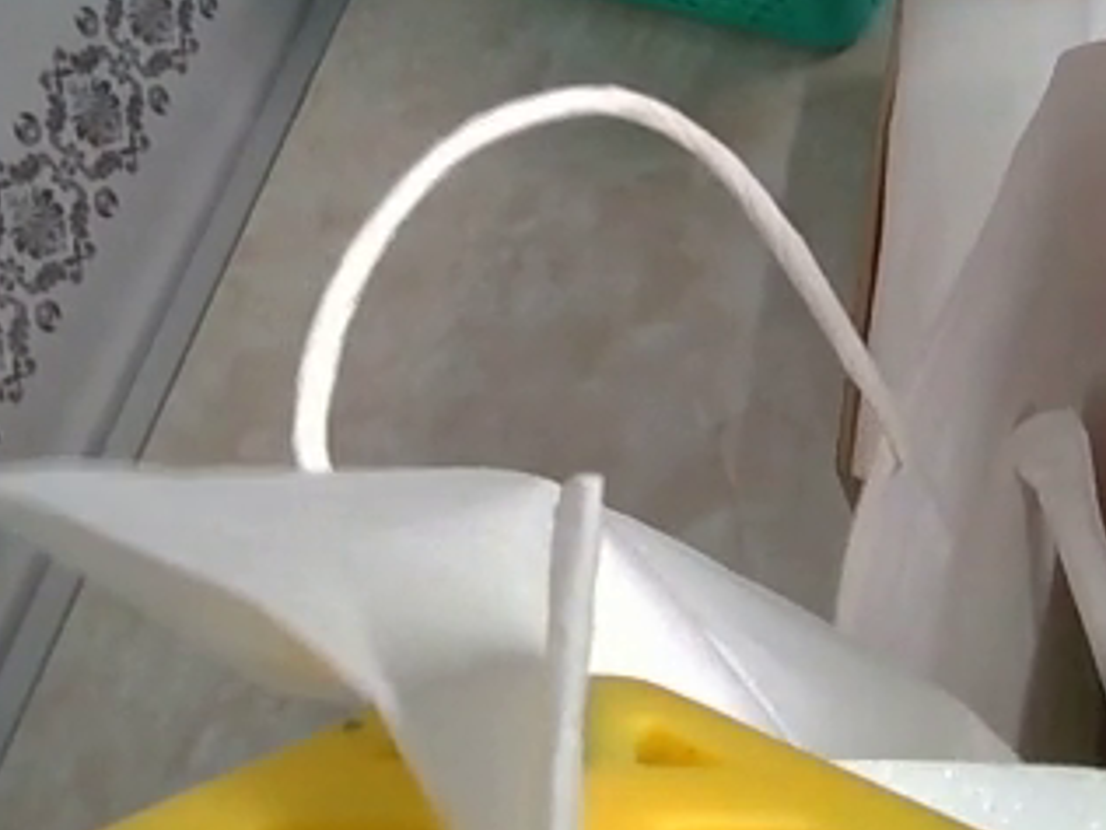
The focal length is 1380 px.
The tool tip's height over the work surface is 14 inches.
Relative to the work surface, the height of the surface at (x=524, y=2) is 0 inches.
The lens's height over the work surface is 18 inches.
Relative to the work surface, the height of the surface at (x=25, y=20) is 5 inches.
